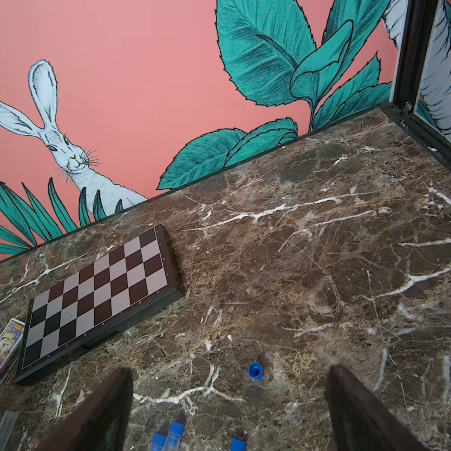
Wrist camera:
Estimate the physical length of the chessboard located at x=127, y=285 from the picture. No need to be exact. Reply in plain English.
Looks like 28 cm.

Along the viewing direction, how far away is the chessboard located at x=127, y=285? No need to be exact. Reply in plain English.
Around 41 cm.

I want to know how far the blue stopper located at x=255, y=370 is from the chessboard located at x=127, y=285. No need to be exact. Reply in plain English.
Looks like 23 cm.

